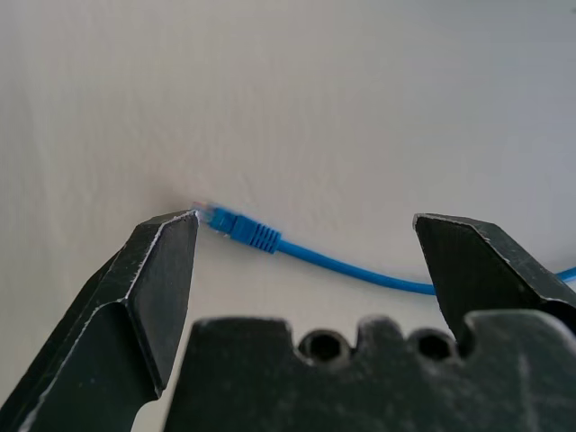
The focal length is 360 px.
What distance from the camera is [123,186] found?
0.471ft

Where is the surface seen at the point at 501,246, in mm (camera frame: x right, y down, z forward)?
(43, 6, 71)

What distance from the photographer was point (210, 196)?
0.15 meters

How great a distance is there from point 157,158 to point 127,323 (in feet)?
0.32

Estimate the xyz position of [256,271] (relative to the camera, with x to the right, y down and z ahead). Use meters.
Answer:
(-0.012, 0.025, 0.162)

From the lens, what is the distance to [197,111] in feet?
0.49

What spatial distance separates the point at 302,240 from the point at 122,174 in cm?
8.1

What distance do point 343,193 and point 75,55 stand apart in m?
0.12

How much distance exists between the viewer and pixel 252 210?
6.20 inches

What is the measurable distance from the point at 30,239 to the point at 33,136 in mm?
40

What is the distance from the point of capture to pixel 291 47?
0.525ft

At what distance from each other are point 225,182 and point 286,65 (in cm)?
5.9

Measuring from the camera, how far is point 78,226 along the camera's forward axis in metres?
0.14

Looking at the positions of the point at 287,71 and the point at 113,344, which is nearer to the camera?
the point at 113,344

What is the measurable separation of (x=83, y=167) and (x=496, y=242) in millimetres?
142

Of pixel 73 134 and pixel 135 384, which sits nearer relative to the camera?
pixel 135 384

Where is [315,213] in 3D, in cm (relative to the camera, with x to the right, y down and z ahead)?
(1.5, -0.1, 16.5)

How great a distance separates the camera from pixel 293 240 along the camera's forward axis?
163mm

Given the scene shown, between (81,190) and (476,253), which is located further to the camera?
(81,190)

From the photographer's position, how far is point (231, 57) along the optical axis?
15.4cm

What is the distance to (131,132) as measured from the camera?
0.14m
